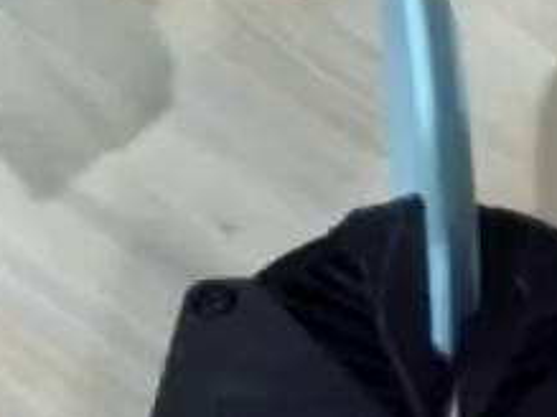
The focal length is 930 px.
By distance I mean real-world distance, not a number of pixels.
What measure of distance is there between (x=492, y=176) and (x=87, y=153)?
214mm

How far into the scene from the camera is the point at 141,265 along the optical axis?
0.510 metres

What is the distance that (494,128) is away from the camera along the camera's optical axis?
0.449 meters

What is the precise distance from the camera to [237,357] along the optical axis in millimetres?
143

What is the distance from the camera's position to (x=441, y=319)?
15.1 cm

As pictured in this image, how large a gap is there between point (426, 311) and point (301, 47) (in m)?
0.340

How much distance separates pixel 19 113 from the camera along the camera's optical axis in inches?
20.76

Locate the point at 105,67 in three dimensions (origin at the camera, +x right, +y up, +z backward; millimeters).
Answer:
(-89, 75, -511)

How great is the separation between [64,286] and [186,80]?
128 mm

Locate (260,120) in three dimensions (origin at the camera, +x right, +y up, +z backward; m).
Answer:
(-0.008, 0.045, -0.486)

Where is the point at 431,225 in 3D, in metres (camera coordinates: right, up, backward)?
(0.027, -0.003, -0.161)

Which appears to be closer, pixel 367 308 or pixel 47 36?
pixel 367 308

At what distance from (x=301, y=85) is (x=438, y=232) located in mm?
328

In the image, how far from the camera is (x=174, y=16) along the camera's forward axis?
49.8 cm

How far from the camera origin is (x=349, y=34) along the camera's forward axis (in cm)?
47.0

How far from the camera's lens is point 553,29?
43.8 cm

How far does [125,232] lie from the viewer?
511 millimetres

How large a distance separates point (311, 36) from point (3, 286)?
0.214 meters

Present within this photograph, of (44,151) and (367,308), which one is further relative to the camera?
(44,151)

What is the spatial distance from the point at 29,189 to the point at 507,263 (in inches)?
15.96
